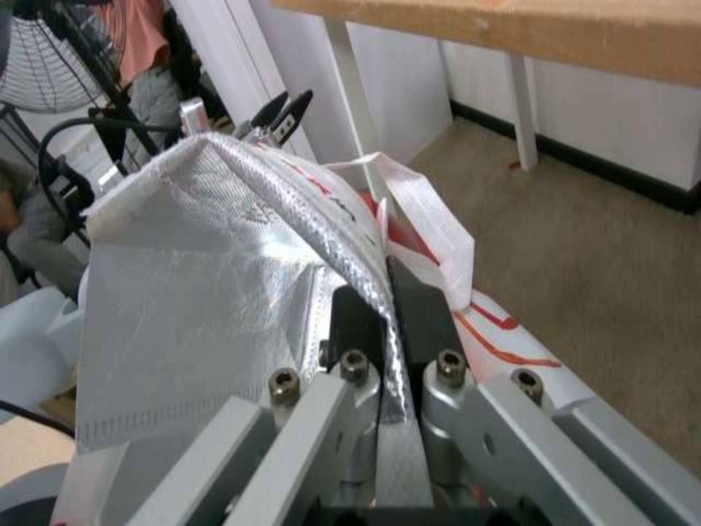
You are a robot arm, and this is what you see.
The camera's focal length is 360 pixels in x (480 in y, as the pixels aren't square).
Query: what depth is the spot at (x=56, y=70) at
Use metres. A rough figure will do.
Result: Roughly 1.04 m.
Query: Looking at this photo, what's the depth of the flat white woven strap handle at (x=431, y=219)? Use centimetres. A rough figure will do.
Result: Estimated at 21 cm.
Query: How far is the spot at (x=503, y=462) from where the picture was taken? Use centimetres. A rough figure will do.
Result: Roughly 7 cm from the viewpoint.
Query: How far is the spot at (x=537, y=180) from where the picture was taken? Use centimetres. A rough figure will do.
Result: The spot at (x=537, y=180) sits about 113 cm away.
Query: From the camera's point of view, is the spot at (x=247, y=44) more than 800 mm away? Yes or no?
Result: Yes.
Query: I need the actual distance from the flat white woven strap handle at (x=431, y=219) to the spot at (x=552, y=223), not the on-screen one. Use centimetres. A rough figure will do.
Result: It's about 97 cm.
